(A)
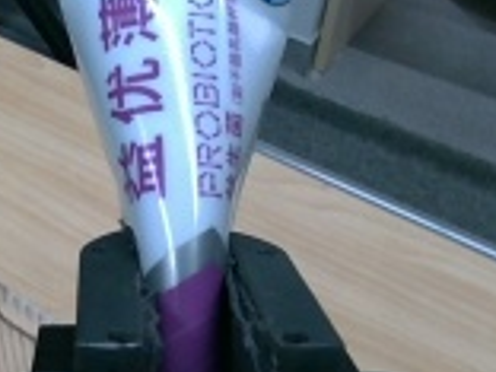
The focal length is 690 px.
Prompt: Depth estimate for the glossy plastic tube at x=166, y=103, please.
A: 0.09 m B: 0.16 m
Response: A

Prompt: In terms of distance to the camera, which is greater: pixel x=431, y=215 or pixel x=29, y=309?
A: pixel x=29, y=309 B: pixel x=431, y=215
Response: B

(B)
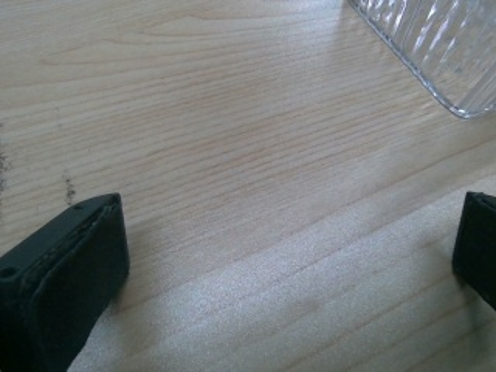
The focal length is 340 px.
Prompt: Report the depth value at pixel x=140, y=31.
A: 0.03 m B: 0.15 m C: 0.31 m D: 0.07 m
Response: B

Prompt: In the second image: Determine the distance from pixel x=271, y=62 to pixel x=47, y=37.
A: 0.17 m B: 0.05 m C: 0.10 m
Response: C

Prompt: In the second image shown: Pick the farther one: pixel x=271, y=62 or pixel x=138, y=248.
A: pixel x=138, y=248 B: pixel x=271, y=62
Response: B

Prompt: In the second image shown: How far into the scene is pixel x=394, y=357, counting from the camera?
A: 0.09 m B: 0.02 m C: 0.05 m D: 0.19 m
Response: A

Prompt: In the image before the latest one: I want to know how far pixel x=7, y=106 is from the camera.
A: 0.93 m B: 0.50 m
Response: B

